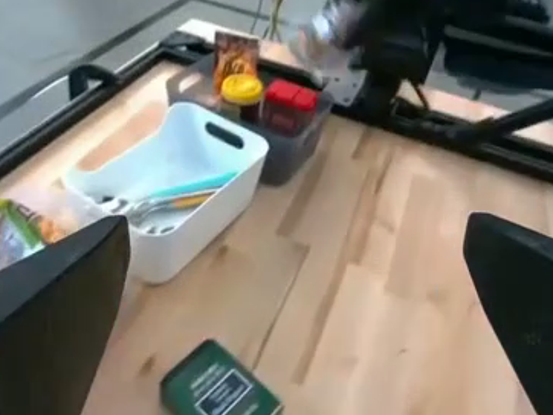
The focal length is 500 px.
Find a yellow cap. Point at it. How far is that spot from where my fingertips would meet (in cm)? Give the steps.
Where the fingertips would meet: at (299, 234), depth ≈ 11.0 cm
Yellow cap: at (240, 84), depth ≈ 59.3 cm
Forward = object depth - fingertip depth = 59.3 - 11.0 = 48.3 cm
Right of the fingertips ≈ -2.5 cm
Down from the fingertips ≈ -9.5 cm
Distance = √(forward² + right² + down²) = √(48.3² + (-2.5)² + (-9.5)²) = 49.3 cm
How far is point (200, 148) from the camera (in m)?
0.619
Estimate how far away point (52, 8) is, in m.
3.040
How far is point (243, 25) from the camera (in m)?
3.123
